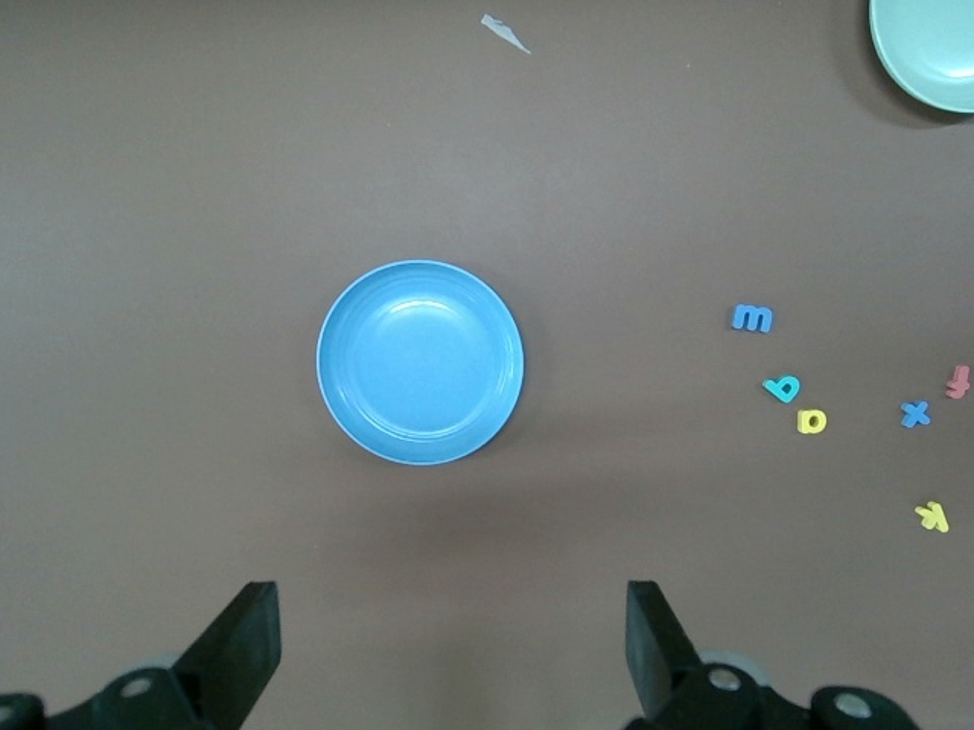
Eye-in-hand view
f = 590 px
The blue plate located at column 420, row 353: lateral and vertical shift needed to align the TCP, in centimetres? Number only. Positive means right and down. -6.0, -4.3
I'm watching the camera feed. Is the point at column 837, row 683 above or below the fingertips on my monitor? below
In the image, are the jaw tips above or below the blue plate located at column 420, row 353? below
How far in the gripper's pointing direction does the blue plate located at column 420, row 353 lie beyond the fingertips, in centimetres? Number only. 42.3
